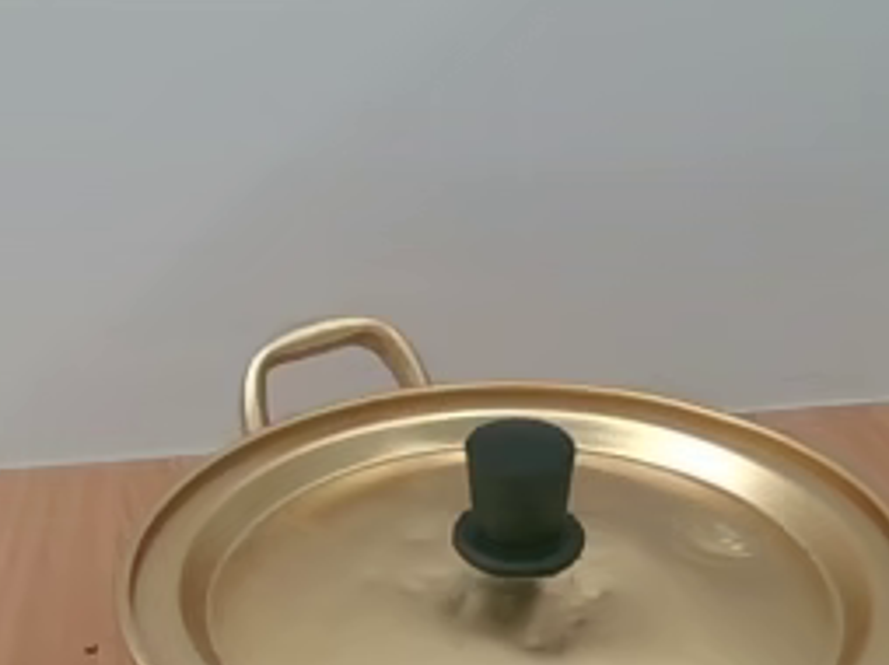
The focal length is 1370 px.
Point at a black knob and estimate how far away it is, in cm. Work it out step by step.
Position in the image: (519, 533)
Endpoints: (519, 418), (519, 575)
Size in the image = 575 - 418 = 157 px
Real size: about 3.3 cm
Distance = focal length * real size / size in the image = 1370 * 3.3 / 157 = 28.8 cm
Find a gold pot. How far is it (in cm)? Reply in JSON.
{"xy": [582, 649], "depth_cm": 26.3}
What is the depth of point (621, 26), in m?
0.43
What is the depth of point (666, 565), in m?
0.29
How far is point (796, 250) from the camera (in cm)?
48.0
